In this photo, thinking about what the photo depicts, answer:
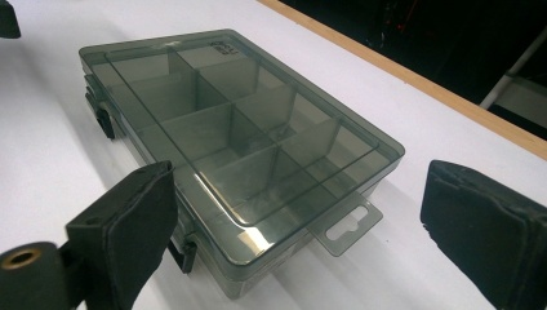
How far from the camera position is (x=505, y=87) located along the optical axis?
130.1 cm

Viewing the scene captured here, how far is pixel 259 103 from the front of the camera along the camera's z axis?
0.210 meters

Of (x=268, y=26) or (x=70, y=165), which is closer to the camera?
(x=70, y=165)

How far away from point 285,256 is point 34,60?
29.2cm

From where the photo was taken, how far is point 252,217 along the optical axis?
124mm

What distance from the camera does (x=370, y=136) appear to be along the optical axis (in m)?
0.187

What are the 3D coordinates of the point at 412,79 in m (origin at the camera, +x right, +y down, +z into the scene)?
(0.210, -0.114, 0.421)

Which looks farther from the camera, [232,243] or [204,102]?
[204,102]

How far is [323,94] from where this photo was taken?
0.214 m

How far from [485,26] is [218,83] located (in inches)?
64.86

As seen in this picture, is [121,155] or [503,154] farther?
[503,154]

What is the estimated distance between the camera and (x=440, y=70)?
4.770ft

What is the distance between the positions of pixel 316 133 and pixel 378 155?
0.133 ft

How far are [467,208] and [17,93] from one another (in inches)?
11.91

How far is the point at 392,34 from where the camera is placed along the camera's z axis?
177.7 cm

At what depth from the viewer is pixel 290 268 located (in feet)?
0.520

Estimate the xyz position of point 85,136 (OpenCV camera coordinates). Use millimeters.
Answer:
(-137, -14, 204)

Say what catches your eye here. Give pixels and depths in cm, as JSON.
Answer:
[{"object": "box", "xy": [232, 141], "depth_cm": 20.5}]
